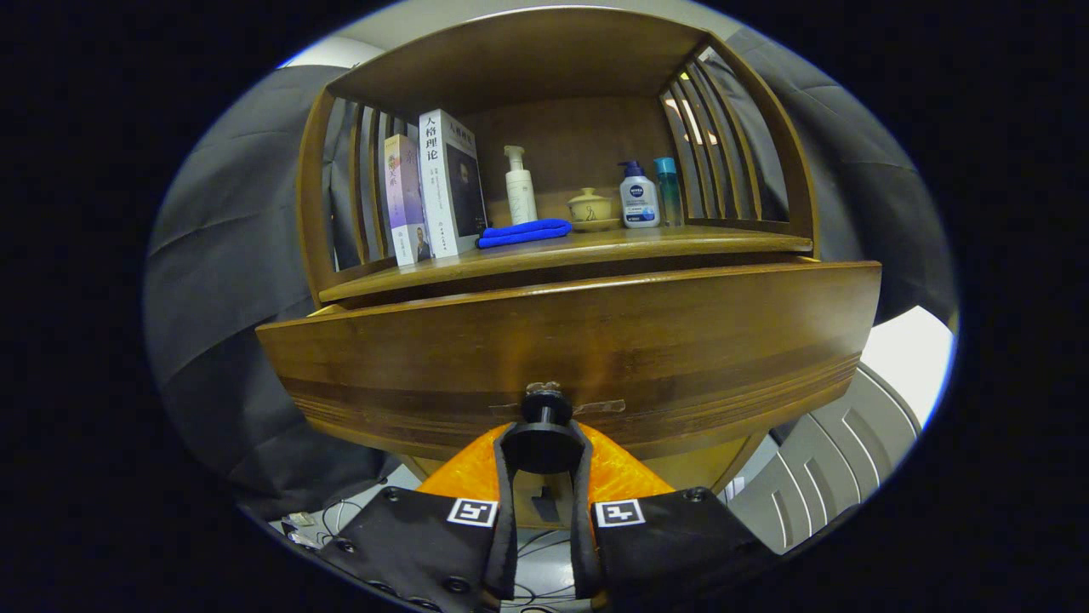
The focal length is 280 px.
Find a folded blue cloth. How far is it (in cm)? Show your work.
Position in the image: (523, 232)
Opposite edges: (479, 239), (571, 225)
Apparent span = √((571 - 479)² + (239 - 225)²) = 93 px
Actual span ≈ 13.2 cm
Distance from the camera = focal length × actual span / apparent span = 280 × 13.2 / 93 = 39.7 cm
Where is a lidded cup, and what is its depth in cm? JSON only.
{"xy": [590, 207], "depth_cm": 39.2}
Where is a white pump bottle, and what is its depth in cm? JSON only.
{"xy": [520, 186], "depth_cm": 40.1}
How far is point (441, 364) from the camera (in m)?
0.138
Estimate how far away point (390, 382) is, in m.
0.147
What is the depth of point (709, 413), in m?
0.138
